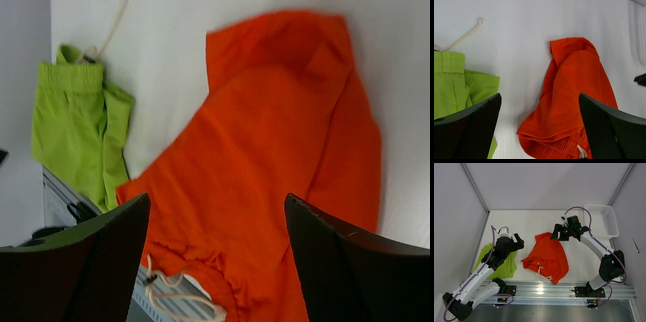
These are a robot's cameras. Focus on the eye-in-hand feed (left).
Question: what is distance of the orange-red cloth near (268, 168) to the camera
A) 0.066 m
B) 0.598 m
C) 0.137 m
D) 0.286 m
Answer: D) 0.286 m

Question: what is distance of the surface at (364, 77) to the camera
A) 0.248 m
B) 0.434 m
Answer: A) 0.248 m

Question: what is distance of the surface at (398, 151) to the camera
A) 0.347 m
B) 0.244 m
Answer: B) 0.244 m

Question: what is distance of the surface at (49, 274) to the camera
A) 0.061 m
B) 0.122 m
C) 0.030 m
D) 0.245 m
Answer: A) 0.061 m

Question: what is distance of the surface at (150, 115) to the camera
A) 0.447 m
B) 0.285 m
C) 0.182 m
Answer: A) 0.447 m

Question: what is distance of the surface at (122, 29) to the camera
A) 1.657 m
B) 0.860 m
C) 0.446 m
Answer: C) 0.446 m

